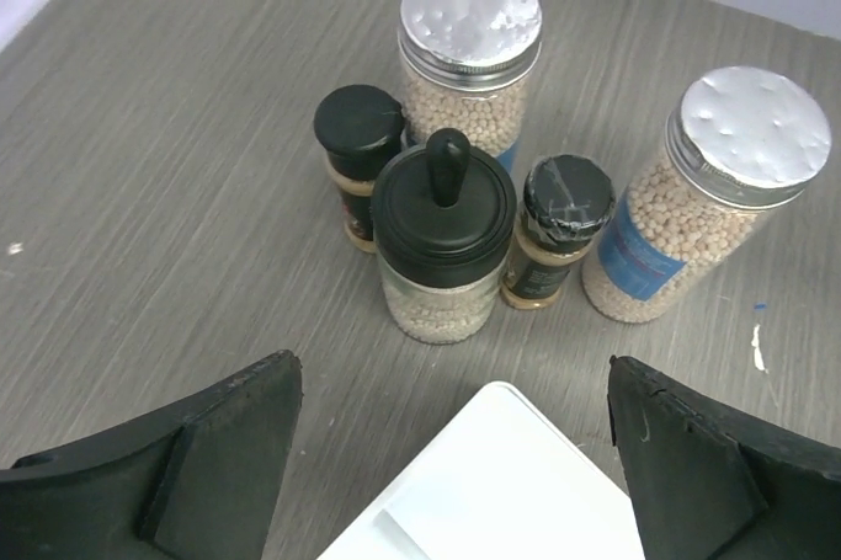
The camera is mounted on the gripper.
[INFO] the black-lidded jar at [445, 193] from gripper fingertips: 0.085 metres
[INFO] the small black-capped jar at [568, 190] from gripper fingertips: 0.116 metres
